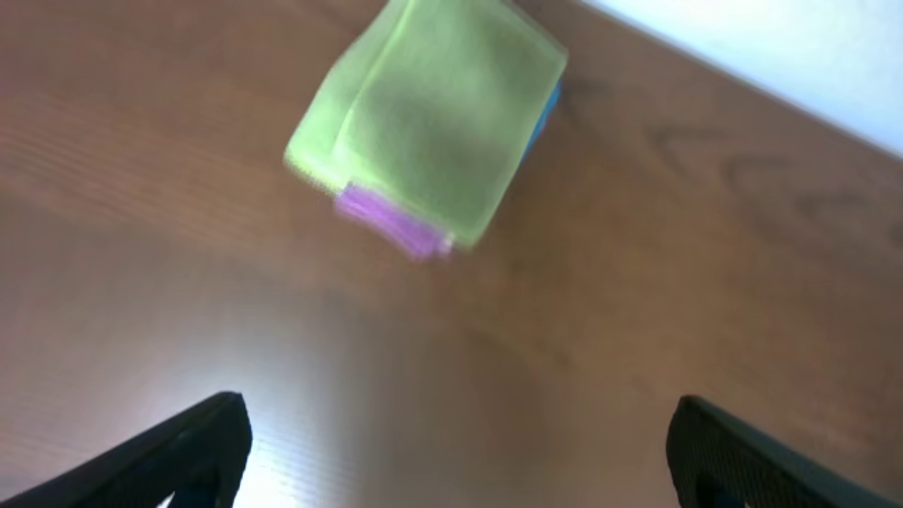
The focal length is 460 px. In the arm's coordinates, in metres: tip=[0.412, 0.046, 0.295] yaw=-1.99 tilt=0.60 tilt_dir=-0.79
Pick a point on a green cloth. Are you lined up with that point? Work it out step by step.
Green cloth: pixel (418, 124)
Spot straight below the gripper: (365, 327)
Gap right in the picture ≈ 0.022 m
Gap up in the picture ≈ 0.133 m
Picture right, in the arm's axes = (cos(yaw), sin(yaw)) = (cos(-1.99), sin(-1.99)) = (-0.407, -0.913)
Picture up, in the arm's axes = (-sin(yaw), cos(yaw)) = (0.913, -0.407)
Move = gap right × picture right + gap up × picture up = 0.022 × (-0.407, -0.913) + 0.133 × (0.913, -0.407) = (0.112, -0.074) m
Target = tip + move = (0.412, 0.046) + (0.112, -0.074) = (0.524, -0.028) m
Length of the move = √(0.112² + (-0.074)²) = 0.134 m
Lined up (within 0.02 m)? 0.134 ≥ 0.02, so no
